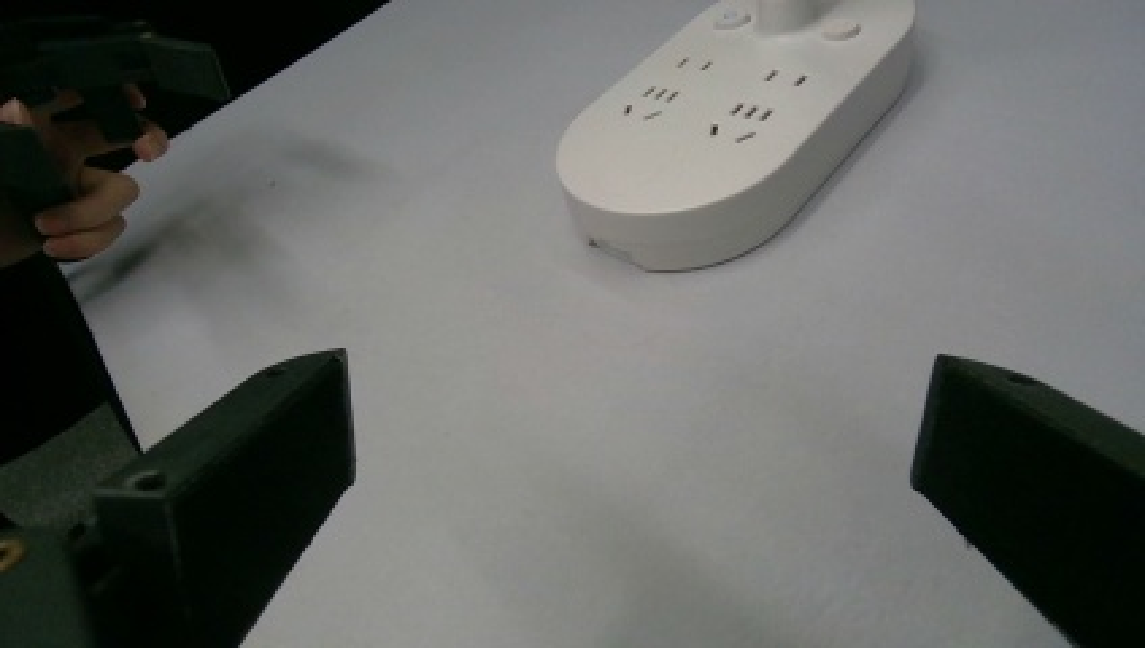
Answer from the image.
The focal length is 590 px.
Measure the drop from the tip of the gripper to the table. 76 mm
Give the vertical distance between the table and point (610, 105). 30 mm
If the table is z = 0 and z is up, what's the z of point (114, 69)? 100 mm
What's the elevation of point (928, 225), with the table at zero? 0 mm
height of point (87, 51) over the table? 111 mm
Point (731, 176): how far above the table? 30 mm
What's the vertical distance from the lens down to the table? 164 mm
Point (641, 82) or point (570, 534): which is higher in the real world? point (641, 82)
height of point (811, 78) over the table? 30 mm
